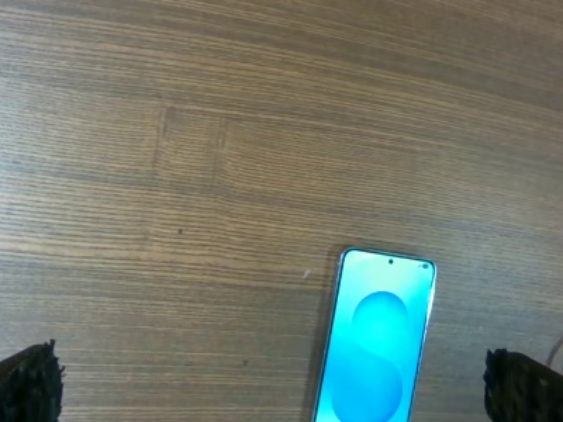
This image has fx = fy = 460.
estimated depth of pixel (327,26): 30 centimeters
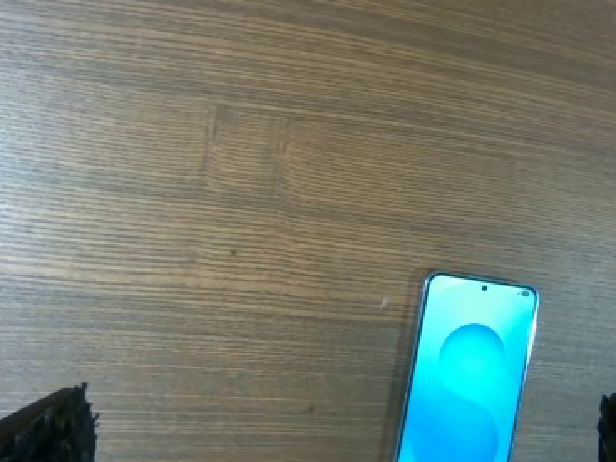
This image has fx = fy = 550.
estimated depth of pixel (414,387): 30 centimeters
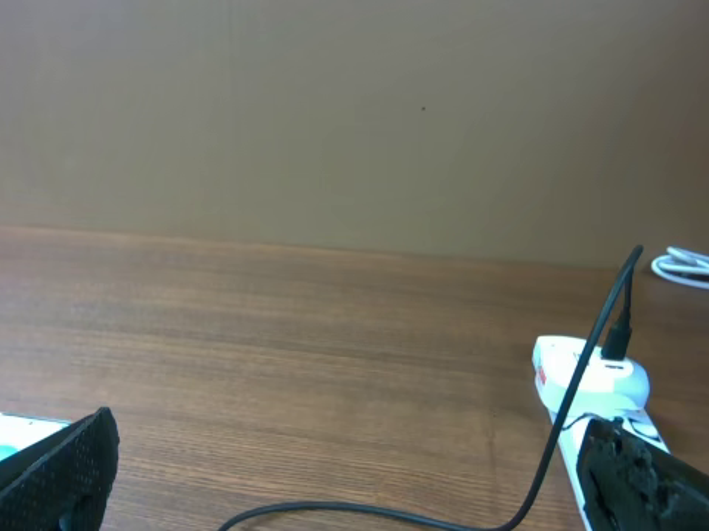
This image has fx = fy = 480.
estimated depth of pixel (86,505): 8 centimeters
